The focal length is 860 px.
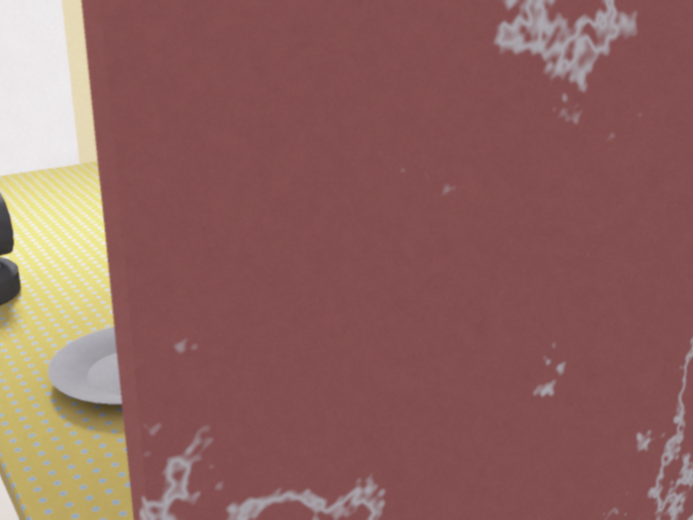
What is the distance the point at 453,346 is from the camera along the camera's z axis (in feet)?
1.287

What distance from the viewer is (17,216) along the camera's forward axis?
140.0 cm

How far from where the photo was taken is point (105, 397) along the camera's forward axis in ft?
2.791

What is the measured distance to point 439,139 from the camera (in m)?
0.349

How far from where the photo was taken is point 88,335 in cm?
96.4

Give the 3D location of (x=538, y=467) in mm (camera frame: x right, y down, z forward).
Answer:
(101, 109, 458)

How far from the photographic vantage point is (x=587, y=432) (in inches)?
18.58

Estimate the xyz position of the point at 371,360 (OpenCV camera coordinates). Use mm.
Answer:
(11, 43, 367)

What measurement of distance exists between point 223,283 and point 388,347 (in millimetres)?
89

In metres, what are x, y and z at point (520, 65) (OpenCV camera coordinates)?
(0.072, -0.080, 0.361)

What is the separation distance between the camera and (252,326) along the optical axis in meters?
0.328

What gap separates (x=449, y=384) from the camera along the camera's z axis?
0.399 metres

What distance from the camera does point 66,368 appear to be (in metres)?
0.903

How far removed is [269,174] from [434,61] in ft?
0.265
